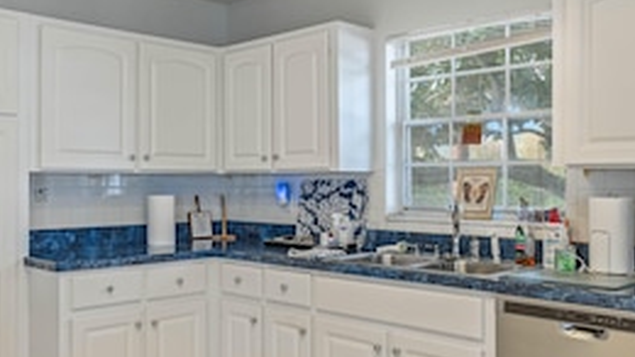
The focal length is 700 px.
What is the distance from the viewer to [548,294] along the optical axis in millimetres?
2571

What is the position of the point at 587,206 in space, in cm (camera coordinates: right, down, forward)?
(111, 12, 310)

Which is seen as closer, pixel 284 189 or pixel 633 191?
pixel 633 191

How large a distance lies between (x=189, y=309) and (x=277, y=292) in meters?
0.52

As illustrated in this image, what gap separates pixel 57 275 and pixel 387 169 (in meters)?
1.78

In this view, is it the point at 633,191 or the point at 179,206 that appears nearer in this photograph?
the point at 633,191

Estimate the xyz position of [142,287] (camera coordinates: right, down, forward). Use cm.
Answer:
(-88, 54, 344)

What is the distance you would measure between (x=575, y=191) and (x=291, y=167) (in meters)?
1.40

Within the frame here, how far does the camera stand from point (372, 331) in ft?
10.1

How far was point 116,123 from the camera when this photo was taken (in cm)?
369

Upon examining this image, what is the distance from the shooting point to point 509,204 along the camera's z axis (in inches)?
138

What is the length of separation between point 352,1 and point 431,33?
54 centimetres

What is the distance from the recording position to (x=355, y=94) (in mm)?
3774

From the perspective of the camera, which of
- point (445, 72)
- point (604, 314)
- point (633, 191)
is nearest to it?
point (604, 314)

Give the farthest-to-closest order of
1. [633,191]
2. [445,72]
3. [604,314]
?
[445,72] > [633,191] > [604,314]

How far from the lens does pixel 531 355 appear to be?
2.61 m

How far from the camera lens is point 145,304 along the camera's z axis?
345cm

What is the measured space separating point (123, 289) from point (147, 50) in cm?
134

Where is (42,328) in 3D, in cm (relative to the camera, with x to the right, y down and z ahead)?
(-132, 72, 324)

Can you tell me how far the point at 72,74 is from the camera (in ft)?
11.5

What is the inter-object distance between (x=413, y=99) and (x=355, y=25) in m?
0.51

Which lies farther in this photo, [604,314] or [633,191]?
[633,191]

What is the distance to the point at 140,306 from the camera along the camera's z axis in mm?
3436
